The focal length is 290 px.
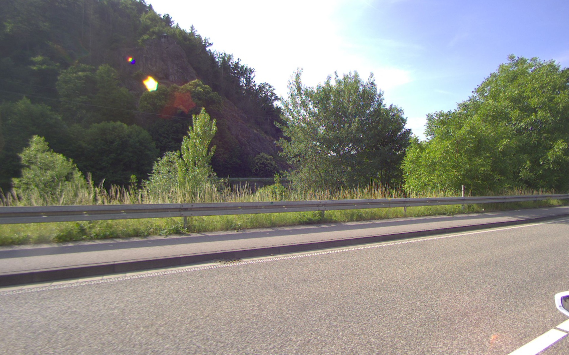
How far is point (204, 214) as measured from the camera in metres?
7.45

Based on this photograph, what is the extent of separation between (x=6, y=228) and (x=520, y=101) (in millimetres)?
28133

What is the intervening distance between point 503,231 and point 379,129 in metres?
25.4

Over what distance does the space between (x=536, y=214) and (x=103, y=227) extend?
16.6 meters

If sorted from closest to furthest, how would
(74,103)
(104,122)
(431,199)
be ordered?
(431,199)
(104,122)
(74,103)

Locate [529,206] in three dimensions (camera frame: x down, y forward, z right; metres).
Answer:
(1.32, 14.64, 12.20)

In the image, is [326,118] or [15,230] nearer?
[15,230]

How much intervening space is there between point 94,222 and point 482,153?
616 inches

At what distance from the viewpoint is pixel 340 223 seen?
8.16 meters

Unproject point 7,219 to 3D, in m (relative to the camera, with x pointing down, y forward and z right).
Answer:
(0.78, 5.87, -5.61)

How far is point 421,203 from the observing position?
11.8 metres

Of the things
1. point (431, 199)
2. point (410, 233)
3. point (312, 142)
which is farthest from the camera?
point (312, 142)

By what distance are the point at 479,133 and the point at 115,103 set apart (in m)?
79.1

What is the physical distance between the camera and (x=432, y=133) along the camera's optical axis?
48.8ft

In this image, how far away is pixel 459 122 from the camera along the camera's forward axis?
13433mm

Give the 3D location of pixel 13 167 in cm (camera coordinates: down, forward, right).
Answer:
(-198, 4849, -4544)

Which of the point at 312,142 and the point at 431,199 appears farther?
the point at 312,142

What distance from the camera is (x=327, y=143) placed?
31.1 m

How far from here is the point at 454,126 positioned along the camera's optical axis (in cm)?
1406

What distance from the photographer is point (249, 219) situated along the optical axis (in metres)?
7.77

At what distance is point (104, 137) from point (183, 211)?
202ft

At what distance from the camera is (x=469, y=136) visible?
46.9 ft

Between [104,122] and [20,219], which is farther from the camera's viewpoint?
[104,122]
